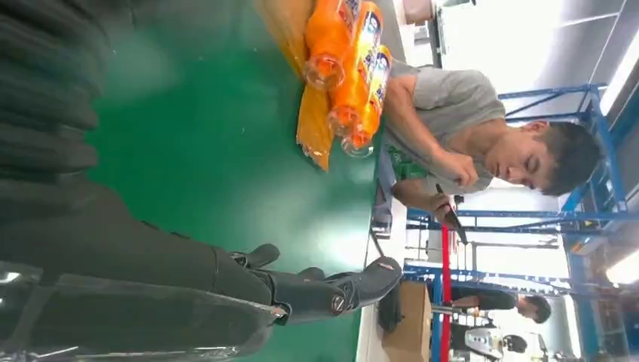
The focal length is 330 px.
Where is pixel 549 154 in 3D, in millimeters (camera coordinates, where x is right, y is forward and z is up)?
(534, 749, 68)

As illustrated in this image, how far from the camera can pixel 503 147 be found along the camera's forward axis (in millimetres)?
811

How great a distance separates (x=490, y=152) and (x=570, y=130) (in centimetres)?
17.5

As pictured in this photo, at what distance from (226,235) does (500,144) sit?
0.75 m

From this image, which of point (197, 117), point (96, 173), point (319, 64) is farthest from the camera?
point (319, 64)

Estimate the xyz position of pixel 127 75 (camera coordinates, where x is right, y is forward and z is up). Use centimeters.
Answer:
(-14.5, 24.3, 8.1)

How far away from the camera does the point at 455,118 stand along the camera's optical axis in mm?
890

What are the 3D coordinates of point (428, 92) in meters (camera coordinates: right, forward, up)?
(0.295, 0.880, 0.247)

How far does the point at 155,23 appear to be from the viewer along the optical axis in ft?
0.88

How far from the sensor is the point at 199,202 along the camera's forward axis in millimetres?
310

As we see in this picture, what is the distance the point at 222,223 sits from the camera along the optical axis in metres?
0.34

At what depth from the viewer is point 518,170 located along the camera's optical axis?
0.80m

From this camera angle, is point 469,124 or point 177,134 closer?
point 177,134

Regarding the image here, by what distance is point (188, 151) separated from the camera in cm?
29.8

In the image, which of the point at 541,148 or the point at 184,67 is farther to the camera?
the point at 541,148

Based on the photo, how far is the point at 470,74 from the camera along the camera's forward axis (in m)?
0.86

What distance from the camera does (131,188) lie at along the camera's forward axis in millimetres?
244

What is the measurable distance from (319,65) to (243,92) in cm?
15.4

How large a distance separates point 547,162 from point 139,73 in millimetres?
841

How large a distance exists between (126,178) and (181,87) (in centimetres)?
9.9

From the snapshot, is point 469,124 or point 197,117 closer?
point 197,117

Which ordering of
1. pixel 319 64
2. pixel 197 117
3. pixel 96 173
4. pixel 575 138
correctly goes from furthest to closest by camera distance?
pixel 575 138
pixel 319 64
pixel 197 117
pixel 96 173

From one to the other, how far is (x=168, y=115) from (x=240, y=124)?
102mm
